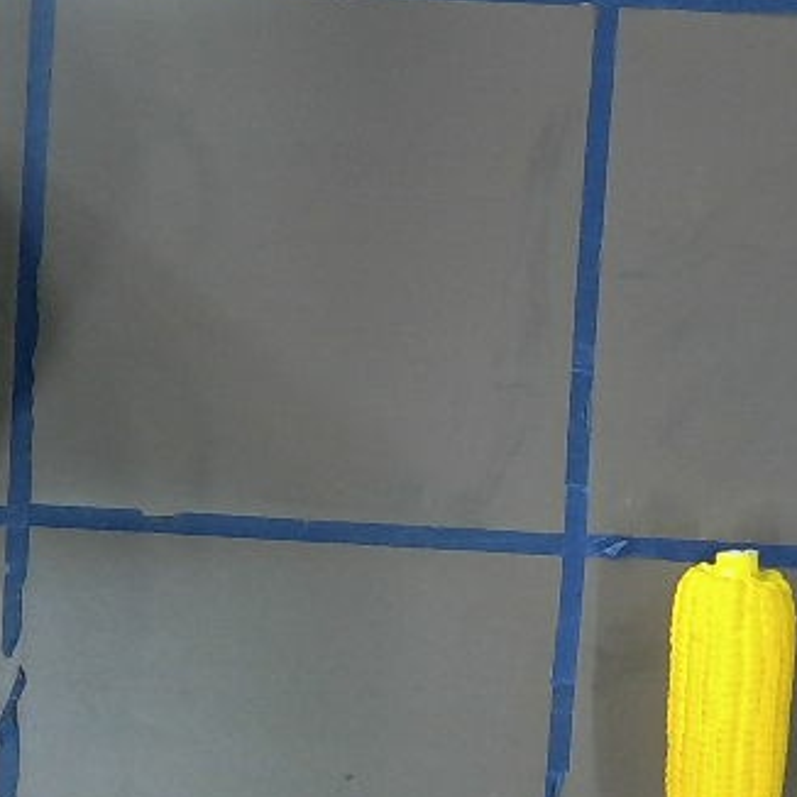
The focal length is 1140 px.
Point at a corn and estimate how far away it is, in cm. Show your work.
Location: (729, 661)
Edge pixels: (667, 767), (784, 772)
Size in pixels = sqrt((784 - 667)^2 + (772 - 767)^2) = 117 px
True size ≈ 4.7 cm
Depth = focal length * true size / size in pixels = 1140 * 4.7 / 117 = 45.8 cm
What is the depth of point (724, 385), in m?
0.490
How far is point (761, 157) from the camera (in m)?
0.485
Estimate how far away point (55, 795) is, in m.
0.501
